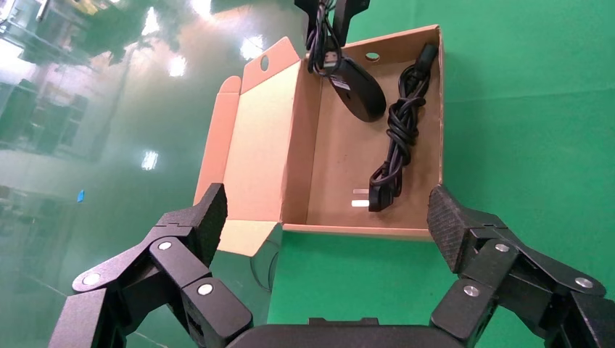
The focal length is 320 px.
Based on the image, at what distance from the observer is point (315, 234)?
0.416 metres

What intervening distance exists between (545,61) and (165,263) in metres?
0.411

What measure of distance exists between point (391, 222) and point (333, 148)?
0.128 m

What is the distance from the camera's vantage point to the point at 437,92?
1.243ft

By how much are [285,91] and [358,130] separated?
123 millimetres

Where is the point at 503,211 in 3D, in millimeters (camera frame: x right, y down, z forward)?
(200, 34, 321)

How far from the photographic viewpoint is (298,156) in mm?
424

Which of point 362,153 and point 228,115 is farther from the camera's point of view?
point 228,115

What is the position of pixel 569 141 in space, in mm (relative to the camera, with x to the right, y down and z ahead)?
(258, -36, 308)

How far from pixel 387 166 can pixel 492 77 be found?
0.156 metres

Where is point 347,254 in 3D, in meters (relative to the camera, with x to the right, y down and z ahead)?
(0.048, 0.095, 0.388)

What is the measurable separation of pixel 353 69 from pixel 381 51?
0.350 ft

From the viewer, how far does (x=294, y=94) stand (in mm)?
436

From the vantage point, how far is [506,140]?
336 mm

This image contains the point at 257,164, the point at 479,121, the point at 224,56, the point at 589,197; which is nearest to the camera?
the point at 589,197

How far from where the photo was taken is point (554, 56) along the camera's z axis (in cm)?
33.3

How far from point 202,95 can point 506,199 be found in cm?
57.9

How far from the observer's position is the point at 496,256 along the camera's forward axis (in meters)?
0.102

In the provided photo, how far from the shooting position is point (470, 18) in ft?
1.276

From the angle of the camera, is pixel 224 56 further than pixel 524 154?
Yes

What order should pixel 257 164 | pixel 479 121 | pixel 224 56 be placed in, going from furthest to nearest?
pixel 224 56 → pixel 257 164 → pixel 479 121

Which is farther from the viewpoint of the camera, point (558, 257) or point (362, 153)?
point (362, 153)

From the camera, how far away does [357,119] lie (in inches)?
16.80
